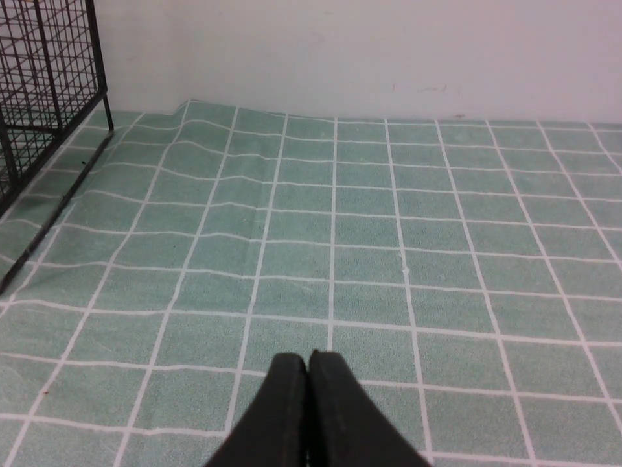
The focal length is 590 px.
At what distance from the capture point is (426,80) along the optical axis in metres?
0.548

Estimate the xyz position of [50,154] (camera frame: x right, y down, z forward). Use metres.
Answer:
(-0.179, -0.055, 0.396)

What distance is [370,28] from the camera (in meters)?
0.516

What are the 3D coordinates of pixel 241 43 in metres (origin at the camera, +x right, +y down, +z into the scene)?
(-0.062, -0.170, 0.524)

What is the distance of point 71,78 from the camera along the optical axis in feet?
1.657

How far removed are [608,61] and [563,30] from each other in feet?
0.176

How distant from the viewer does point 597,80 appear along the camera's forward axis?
0.545 m

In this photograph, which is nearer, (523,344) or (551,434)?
(551,434)

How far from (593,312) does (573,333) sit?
0.083 feet

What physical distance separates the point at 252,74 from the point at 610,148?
320 mm

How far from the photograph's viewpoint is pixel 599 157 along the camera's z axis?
0.509 meters

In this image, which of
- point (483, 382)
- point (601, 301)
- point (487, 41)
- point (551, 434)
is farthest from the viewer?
point (487, 41)

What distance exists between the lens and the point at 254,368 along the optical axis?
0.997 feet

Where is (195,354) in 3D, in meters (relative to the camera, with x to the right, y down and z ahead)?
(-0.061, 0.064, 0.309)

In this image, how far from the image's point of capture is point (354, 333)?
0.329 metres

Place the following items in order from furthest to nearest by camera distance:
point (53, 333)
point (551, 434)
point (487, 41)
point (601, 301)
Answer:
point (487, 41) > point (601, 301) > point (53, 333) > point (551, 434)

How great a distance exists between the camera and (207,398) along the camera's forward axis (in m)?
0.287

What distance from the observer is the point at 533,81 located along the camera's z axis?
547 mm

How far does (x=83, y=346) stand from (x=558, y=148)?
41.6 centimetres

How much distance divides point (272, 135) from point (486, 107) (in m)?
0.204

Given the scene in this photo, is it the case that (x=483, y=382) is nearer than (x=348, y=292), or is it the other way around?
(x=483, y=382)

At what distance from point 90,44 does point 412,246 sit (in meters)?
0.319

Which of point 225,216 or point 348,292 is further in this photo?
point 225,216
